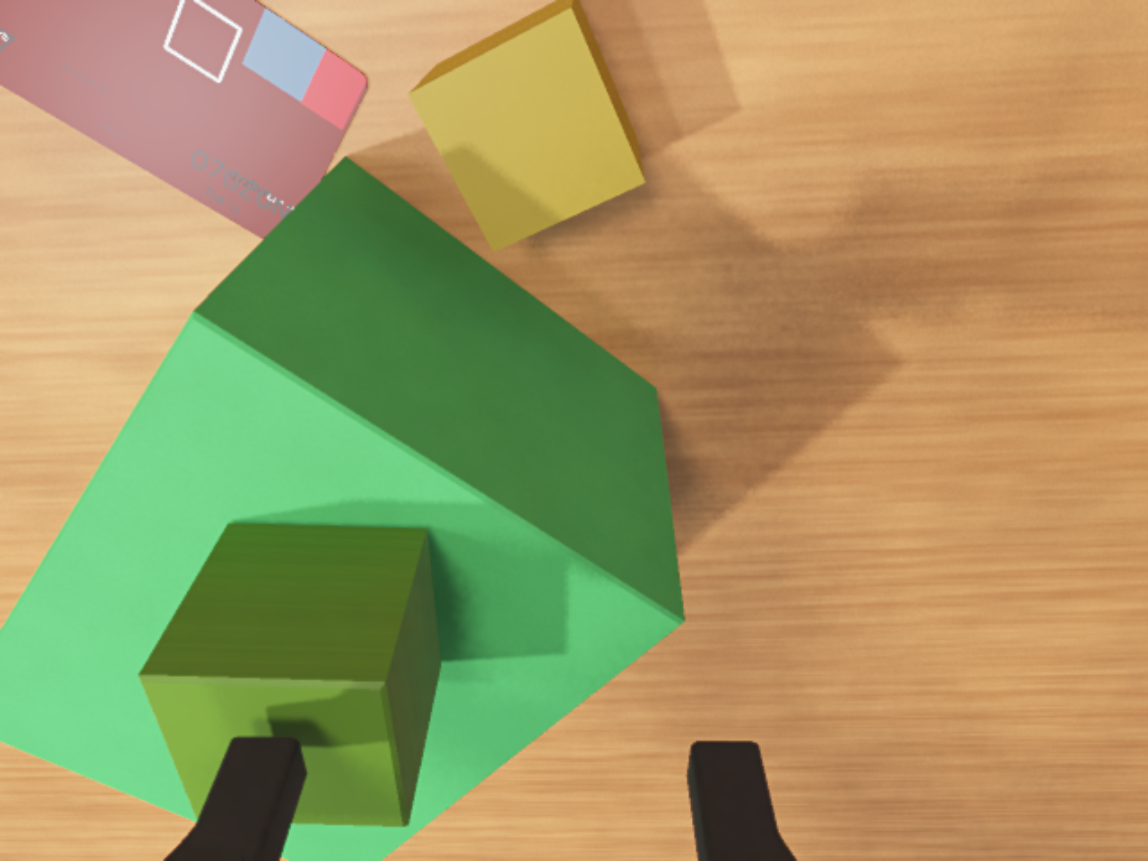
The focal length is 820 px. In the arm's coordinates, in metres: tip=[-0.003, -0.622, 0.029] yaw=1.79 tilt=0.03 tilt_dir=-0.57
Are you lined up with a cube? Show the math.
Cube: pixel (305, 664)
Spot straight below the gripper: (518, 571)
Gap right in the image: about -0.029 m
Gap up in the image: about 0.012 m (measured in the arm's xy plane; from this camera angle, the point appears below the landing spot)
Image right, in the arm's axes = (cos(yaw), sin(yaw)) = (cos(1.79), sin(1.79)) = (-0.217, 0.976)
Image up, in the arm's axes = (-sin(yaw), cos(yaw)) = (-0.976, -0.217)
Move = gap right * image right + gap up * image up = -0.029 * (-0.217, 0.976) + 0.012 * (-0.976, -0.217) = (-0.005, -0.031) m
New position = tip + move = (-0.003, -0.622) + (-0.005, -0.031) = (-0.008, -0.653) m
Length of the move = sqrt((-0.005)^2 + (-0.031)^2) = 0.031 m
Lined up (within 0.02 m)? 0.031 >= 0.02, so no
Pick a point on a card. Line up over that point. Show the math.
Card: pixel (189, 94)
Spot straight below the gripper: (518, 571)
Gap right in the image: about -0.088 m
Gap up in the image: about 0.069 m
Image right, in the arm's axes = (cos(yaw), sin(yaw)) = (cos(1.79), sin(1.79)) = (-0.217, 0.976)
Image up, in the arm's axes = (-sin(yaw), cos(yaw)) = (-0.976, -0.217)
Move = gap right * image right + gap up * image up = -0.088 * (-0.217, 0.976) + 0.069 * (-0.976, -0.217) = (-0.048, -0.101) m
New position = tip + move = (-0.003, -0.622) + (-0.048, -0.101) = (-0.051, -0.723) m
Length of the move = sqrt((-0.048)^2 + (-0.101)^2) = 0.112 m
Lined up before the move (within 0.02 m)? 0.112 >= 0.02, so no
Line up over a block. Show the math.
Block: pixel (531, 124)
Spot straight below the gripper: (518, 571)
Gap right in the image: about 0.000 m
Gap up in the image: about 0.071 m
Image right, in the arm's axes = (cos(yaw), sin(yaw)) = (cos(1.79), sin(1.79)) = (-0.217, 0.976)
Image up, in the arm's axes = (-sin(yaw), cos(yaw)) = (-0.976, -0.217)
Move = gap right * image right + gap up * image up = 0.000 * (-0.217, 0.976) + 0.071 * (-0.976, -0.217) = (-0.069, -0.015) m
New position = tip + move = (-0.003, -0.622) + (-0.069, -0.015) = (-0.072, -0.637) m
Length of the move = sqrt((-0.069)^2 + (-0.015)^2) = 0.071 m
Lined up before the move (within 0.02 m)? 0.071 >= 0.02, so no
